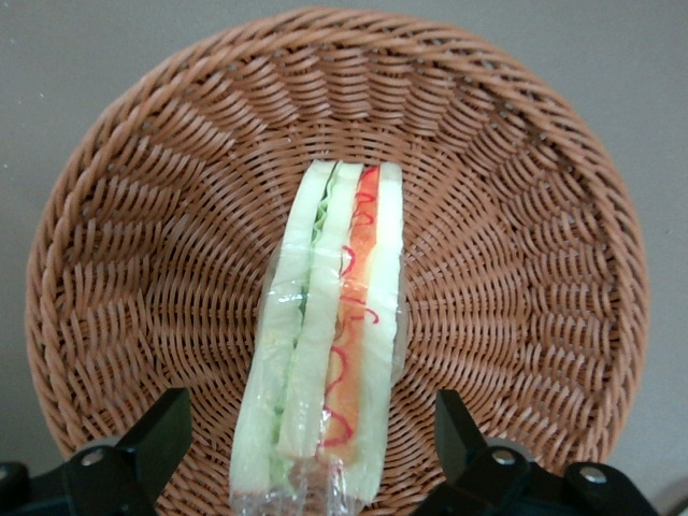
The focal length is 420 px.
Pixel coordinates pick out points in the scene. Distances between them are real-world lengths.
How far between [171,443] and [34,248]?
0.118m

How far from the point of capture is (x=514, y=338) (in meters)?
0.243

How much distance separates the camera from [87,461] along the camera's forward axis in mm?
102

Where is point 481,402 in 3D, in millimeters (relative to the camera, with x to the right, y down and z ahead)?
(81, 84, 250)

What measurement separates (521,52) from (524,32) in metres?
0.010

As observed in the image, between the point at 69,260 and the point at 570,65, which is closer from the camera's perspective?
the point at 69,260

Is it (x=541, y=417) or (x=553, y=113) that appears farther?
(x=541, y=417)

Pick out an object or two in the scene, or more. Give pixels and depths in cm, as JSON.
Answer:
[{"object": "sandwich", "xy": [328, 323], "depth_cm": 15.2}, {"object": "basket", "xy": [140, 247], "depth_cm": 22.2}]

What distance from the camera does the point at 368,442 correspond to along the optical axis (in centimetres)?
13.3

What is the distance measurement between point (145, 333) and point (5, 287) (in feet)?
0.282

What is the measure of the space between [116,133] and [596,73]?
256 millimetres

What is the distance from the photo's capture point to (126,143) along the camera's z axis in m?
0.182

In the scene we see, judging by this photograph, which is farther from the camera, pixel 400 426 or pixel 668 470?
pixel 668 470

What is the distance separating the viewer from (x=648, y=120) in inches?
9.63

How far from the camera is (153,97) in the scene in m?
0.174

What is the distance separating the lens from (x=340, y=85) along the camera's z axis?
20.0 centimetres

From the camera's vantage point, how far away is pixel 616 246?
191 mm

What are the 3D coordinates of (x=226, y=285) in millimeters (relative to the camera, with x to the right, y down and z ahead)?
(-68, 12, 234)
